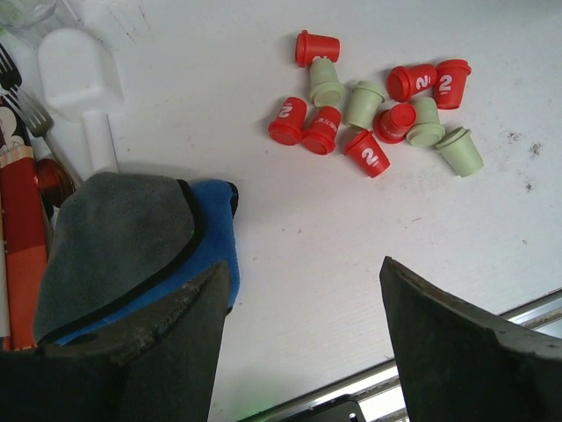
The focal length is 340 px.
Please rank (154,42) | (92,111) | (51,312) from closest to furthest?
(51,312) → (92,111) → (154,42)

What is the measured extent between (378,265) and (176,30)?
0.34 metres

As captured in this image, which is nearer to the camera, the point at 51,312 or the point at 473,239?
the point at 51,312

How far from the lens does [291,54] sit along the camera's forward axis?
38.3cm

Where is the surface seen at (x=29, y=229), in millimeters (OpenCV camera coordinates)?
(-254, 17, 343)

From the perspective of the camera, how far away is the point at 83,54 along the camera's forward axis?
13.59 inches

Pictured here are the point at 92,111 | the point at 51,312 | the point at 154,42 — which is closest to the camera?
the point at 51,312

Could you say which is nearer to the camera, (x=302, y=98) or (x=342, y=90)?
(x=342, y=90)

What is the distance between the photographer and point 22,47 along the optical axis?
15.34 inches

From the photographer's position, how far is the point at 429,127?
334 millimetres

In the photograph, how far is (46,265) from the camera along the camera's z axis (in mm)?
320

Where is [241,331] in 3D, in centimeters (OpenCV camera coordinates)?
(-4.0, 12.1, 35.0)

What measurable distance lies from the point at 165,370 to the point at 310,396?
1.005 ft

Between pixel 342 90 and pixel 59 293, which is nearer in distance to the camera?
pixel 59 293

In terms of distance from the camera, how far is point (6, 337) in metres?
0.33

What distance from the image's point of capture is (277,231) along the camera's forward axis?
0.36 m

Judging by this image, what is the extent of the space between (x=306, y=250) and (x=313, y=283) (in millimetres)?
35

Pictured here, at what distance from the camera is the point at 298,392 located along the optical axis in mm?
341

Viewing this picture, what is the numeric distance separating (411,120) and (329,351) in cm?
24.1

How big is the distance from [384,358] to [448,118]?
10.27 inches

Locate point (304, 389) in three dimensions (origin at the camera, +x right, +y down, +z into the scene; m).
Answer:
(0.023, 0.176, 0.341)

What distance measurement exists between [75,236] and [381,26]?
15.36 inches

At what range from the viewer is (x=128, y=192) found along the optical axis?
330 mm
